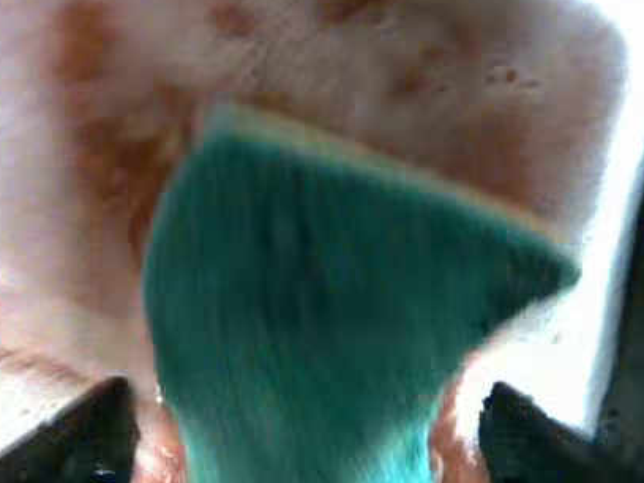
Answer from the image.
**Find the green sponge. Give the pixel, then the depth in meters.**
(336, 303), 0.105 meters

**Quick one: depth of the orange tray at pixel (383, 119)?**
Can't see any orange tray

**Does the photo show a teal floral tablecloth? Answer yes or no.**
No

